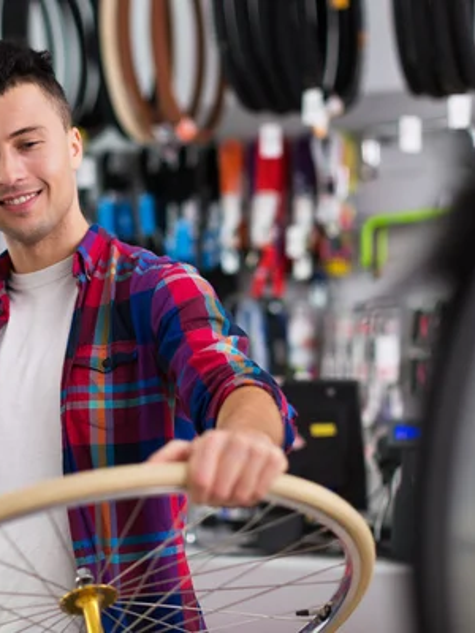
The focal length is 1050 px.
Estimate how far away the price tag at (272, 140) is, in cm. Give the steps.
Endpoints: (270, 122), (270, 159)
Physical size: about 16.1 cm
Size in pixels = 159 - 122 = 37 px
Depth = focal length * physical size / size in pixels = 1050 * 16.1 / 37 = 456.9 cm
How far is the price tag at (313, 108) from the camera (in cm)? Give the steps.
Endpoints: (315, 87), (315, 129)
Physical size: about 16.9 cm
Size in pixels = 129 - 87 = 42 px
Depth = focal length * physical size / size in pixels = 1050 * 16.9 / 42 = 422.5 cm
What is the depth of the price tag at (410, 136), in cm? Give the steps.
Endpoints: (410, 115), (410, 153)
Physical size: about 15.7 cm
Size in pixels = 153 - 115 = 38 px
Depth = focal length * physical size / size in pixels = 1050 * 15.7 / 38 = 433.8 cm
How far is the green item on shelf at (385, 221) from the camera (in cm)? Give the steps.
Endpoints: (367, 270), (439, 206)
Physical size: about 41.6 cm
Size in pixels = sqrt((439 - 367)^2 + (270 - 206)^2) = 96 px
Depth = focal length * physical size / size in pixels = 1050 * 41.6 / 96 = 455.0 cm
